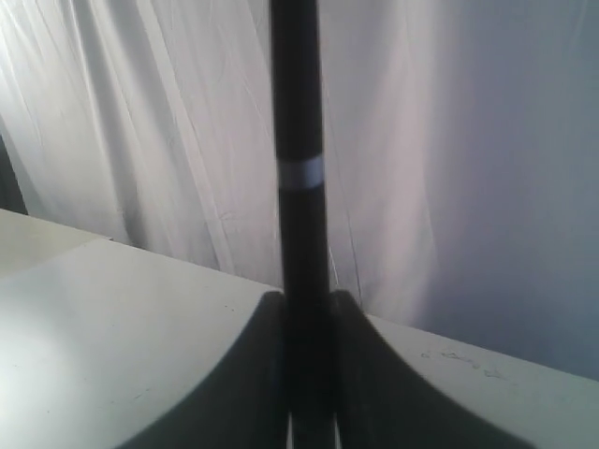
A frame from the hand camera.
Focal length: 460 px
Operator: what is distance of the spot at pixel (562, 314) to the camera
Robot: about 52.6 centimetres
Operator: what is distance of the spot at pixel (409, 140) to the camera
Robot: about 58.9 centimetres
Operator: what is distance of the spot at pixel (312, 81) to the camera
Robot: about 9.0 centimetres
Operator: what is distance of the spot at pixel (226, 240) to the camera
Robot: about 106.1 centimetres
Operator: what is distance of the spot at pixel (267, 98) to the camera
Robot: about 77.4 centimetres
Operator: what is distance of the spot at pixel (443, 340) to the camera
Robot: about 54.9 centimetres
Operator: Along the viewing direction, how far away is the spot at pixel (549, 94)?
Robot: about 45.5 centimetres
Operator: For the log: distance between the spot at pixel (562, 314) and the spot at pixel (226, 240)?
Robot: about 71.0 centimetres
